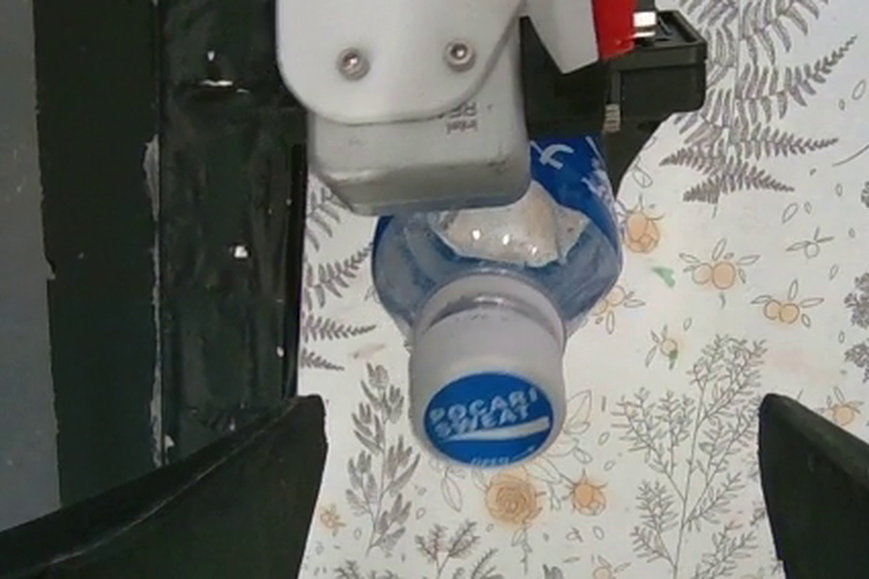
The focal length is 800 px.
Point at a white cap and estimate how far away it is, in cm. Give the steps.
Location: (490, 333)
Edge pixels: (488, 276), (488, 465)
Span in the image = 465 − 276 = 189 px
True span ≈ 3.7 cm
Distance from the camera = focal length × true span / span in the image = 800 × 3.7 / 189 = 15.7 cm
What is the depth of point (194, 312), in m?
0.393
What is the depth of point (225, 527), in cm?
10.3
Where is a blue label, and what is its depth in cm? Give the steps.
Location: (490, 418)
Edge pixels: (425, 419), (553, 419)
Span in the image = 553 − 425 = 128 px
True span ≈ 2.4 cm
Distance from the camera = focal length × true span / span in the image = 800 × 2.4 / 128 = 15.0 cm
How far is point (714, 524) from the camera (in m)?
0.414
